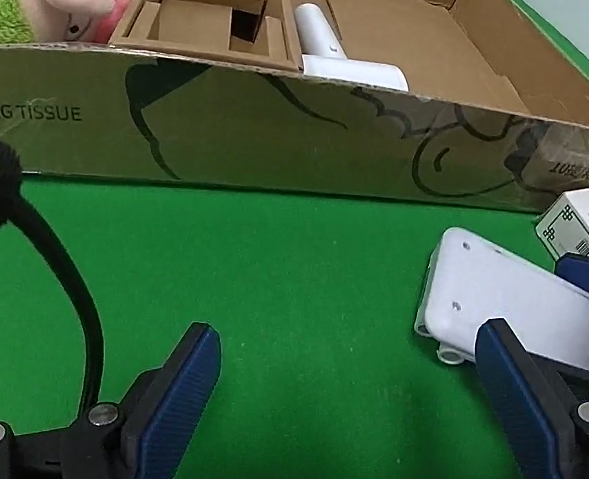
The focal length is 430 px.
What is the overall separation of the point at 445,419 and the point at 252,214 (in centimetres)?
14.0

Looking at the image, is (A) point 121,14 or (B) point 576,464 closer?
(B) point 576,464

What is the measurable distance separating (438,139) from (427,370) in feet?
0.390

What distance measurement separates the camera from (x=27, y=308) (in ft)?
0.529

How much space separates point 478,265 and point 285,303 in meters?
0.098

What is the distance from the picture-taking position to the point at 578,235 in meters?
0.232

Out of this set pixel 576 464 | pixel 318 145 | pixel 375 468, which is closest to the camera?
pixel 576 464

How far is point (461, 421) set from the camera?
170 mm

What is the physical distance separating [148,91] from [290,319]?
0.390 feet

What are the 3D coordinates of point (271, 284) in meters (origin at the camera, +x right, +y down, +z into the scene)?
(-0.011, 0.021, 0.199)

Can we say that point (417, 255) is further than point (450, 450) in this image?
Yes

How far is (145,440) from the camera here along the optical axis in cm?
7.3

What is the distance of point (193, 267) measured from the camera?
0.195m

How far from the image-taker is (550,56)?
1.089ft

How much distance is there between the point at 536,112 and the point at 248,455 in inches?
15.34

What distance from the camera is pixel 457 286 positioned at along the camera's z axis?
0.619 ft

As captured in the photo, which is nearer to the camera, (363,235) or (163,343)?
(163,343)

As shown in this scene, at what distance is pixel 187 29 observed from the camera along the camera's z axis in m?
0.245

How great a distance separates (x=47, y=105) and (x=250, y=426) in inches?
6.52

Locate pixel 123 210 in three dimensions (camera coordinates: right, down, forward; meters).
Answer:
(-0.088, -0.014, 0.204)

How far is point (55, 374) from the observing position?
14.9 centimetres

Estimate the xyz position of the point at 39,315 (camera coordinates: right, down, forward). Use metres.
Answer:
(-0.114, 0.035, 0.161)

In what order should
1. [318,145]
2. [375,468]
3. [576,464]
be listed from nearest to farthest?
[576,464] → [375,468] → [318,145]
